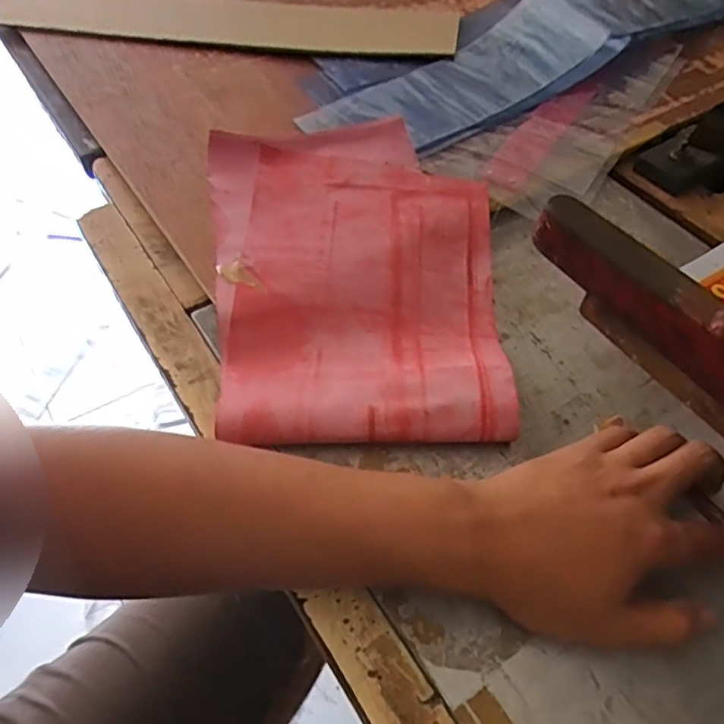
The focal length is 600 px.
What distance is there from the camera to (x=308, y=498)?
0.980ft

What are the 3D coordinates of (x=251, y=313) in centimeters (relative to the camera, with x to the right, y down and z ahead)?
(-7.7, -3.4, 41.7)

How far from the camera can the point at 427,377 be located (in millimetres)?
388

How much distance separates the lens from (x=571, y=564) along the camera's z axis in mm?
289

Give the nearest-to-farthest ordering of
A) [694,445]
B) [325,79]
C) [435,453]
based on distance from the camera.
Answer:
1. [694,445]
2. [435,453]
3. [325,79]

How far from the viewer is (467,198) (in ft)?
1.662

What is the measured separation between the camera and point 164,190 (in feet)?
1.661

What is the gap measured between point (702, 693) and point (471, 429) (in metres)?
0.175

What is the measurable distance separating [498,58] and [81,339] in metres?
1.333

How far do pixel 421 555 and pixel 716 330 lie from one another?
18.3cm

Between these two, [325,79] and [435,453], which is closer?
[435,453]

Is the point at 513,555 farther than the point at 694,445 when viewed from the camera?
No

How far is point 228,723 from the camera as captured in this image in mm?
492

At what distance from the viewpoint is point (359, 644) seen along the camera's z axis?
31.3 cm

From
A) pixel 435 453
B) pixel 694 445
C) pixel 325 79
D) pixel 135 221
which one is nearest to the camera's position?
pixel 694 445

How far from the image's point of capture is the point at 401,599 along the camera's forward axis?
1.060 feet

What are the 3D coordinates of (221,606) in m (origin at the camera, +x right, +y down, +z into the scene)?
(-0.120, 0.210, 0.514)

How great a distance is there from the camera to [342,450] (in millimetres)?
369

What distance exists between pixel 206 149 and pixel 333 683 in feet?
3.115

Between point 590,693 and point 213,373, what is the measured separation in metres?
0.289

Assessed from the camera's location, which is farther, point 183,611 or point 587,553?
point 183,611

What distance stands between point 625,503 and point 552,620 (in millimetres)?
69

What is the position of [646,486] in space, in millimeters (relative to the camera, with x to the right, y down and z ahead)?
(149, 65, 314)
